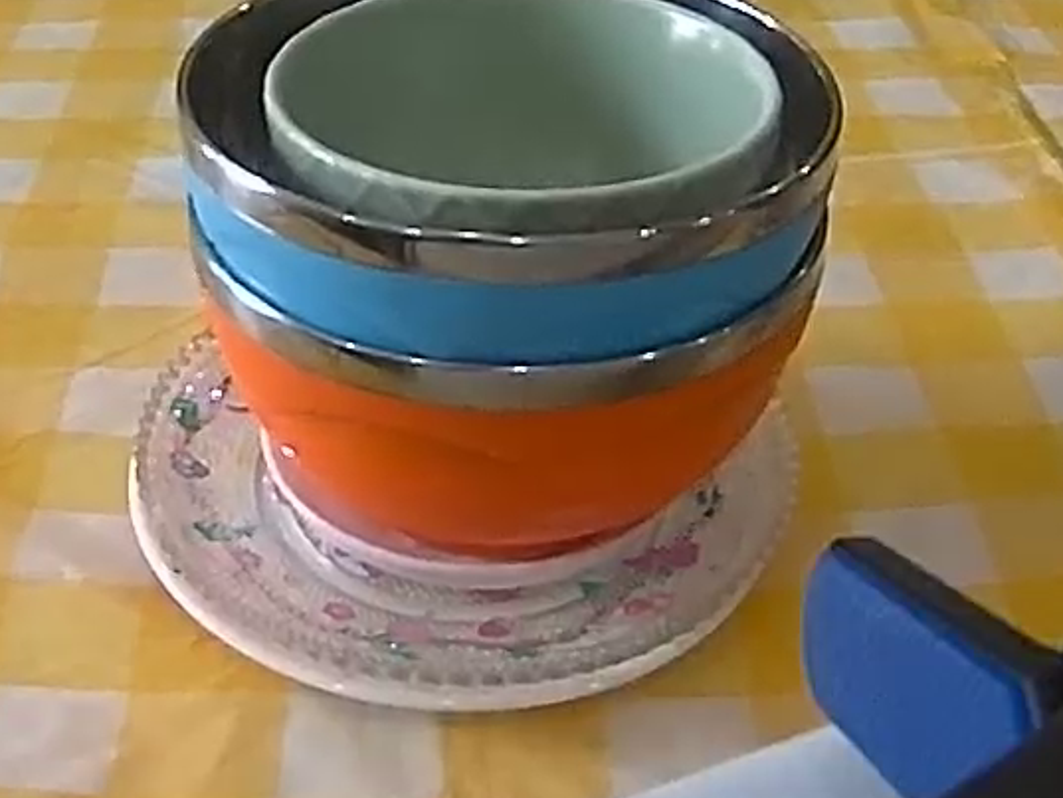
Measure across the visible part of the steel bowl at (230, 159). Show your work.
Actual span ≈ 12.1 cm
Edge pixels: (179, 118), (842, 118)
Apparent span = 842 - 179 = 663 px
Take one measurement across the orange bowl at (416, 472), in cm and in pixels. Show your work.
Actual span ≈ 9.3 cm
Edge pixels: (258, 423), (751, 431)
Apparent span = √((751 - 258)² + (431 - 423)²) = 493 px
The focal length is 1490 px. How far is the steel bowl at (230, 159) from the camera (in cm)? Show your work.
Depth = focal length · actual span / apparent span = 1490 · 12.1 / 663 = 27.2 cm
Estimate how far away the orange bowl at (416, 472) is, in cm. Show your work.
Depth = focal length · actual span / apparent span = 1490 · 9.3 / 493 = 28.1 cm
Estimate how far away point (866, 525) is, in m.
0.327
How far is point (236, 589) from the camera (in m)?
0.301
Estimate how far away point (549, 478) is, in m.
0.259
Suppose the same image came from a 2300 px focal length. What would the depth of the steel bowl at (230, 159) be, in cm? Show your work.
Depth = focal length · actual span / apparent span = 2300 · 12.1 / 663 = 42.0 cm
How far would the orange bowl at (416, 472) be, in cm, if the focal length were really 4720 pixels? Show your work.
Depth = focal length · actual span / apparent span = 4720 · 9.3 / 493 = 89.0 cm
